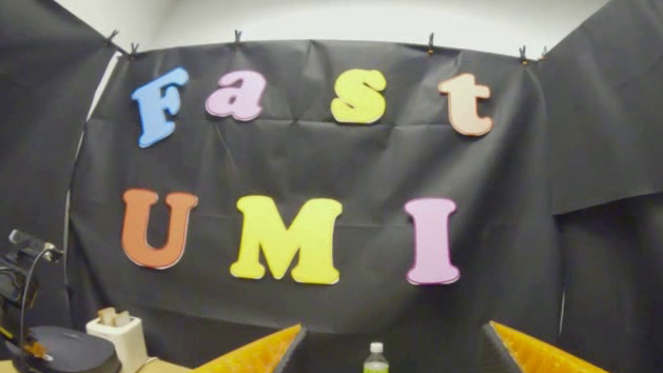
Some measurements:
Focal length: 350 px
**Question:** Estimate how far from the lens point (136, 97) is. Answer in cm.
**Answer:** About 131.1 cm.

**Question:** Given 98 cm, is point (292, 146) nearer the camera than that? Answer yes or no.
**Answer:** no

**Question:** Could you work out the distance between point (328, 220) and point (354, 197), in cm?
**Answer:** Close to 12.7 cm.

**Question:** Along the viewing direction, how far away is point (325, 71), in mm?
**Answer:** Roughly 1342 mm.

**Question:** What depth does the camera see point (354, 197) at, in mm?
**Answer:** It's about 1157 mm away.

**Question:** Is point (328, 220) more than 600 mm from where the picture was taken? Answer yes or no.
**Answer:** yes

